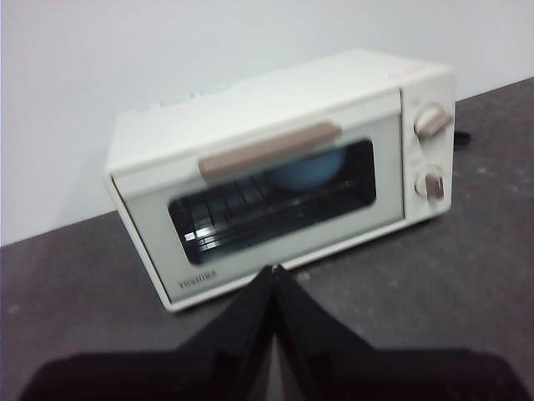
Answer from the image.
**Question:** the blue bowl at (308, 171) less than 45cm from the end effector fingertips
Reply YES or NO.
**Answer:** YES

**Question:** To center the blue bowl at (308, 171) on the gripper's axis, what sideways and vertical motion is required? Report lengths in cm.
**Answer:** Right: 3.7cm, down: 4.0cm.

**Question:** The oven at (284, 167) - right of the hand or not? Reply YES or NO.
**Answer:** YES

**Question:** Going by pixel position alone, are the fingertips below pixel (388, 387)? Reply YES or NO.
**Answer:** NO.

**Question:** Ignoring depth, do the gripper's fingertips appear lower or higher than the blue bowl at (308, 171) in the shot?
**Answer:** Lower.

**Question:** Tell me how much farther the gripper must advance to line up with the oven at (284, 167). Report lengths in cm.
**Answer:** Roughly 26.2cm.

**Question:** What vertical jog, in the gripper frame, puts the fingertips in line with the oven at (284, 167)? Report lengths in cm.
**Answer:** Down: 3.2cm.

